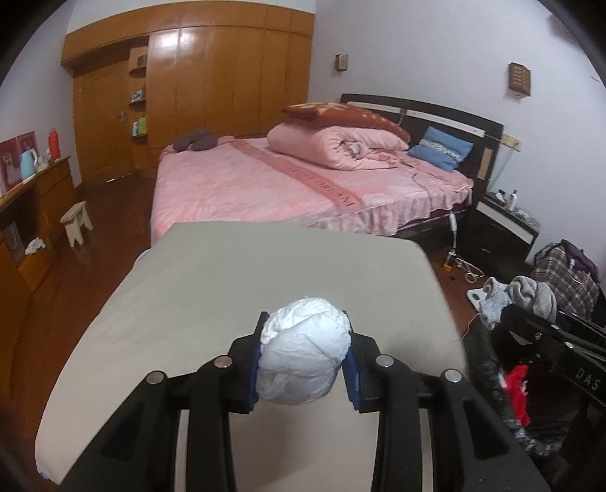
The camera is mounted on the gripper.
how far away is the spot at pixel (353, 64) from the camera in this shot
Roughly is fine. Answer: Approximately 198 centimetres
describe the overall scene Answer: A bedroom seen from above a pale table, with black gripper jaws holding a crumpled white item in the foreground. Behind the table is a bed with pink bedding and a dark headboard, with a dark nightstand beside it. Wooden cabinets line the back and left, and part of another black arm shows on the right.
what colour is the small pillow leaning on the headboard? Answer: blue
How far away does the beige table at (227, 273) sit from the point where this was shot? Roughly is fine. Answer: Approximately 36 centimetres
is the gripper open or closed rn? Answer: partly open, closed around a white item
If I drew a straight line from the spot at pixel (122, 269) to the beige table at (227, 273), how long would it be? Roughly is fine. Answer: Approximately 125 centimetres
